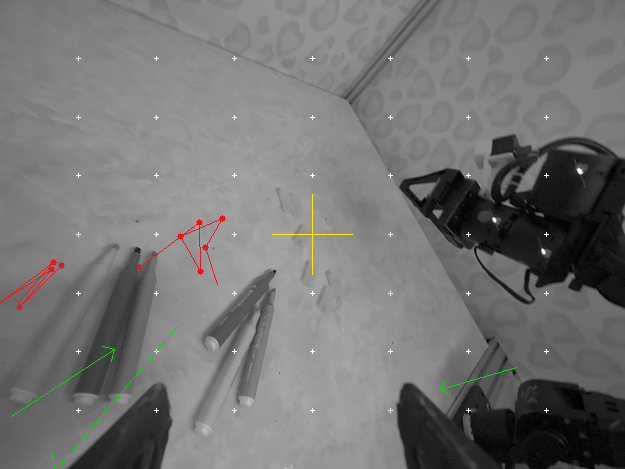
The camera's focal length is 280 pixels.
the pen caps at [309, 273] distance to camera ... 15.7 inches
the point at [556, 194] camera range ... 12.9 inches
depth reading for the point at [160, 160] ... 12.7 inches
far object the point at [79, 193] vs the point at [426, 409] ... The point at [79, 193]
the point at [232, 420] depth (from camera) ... 9.6 inches
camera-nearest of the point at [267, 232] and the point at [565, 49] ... The point at [267, 232]
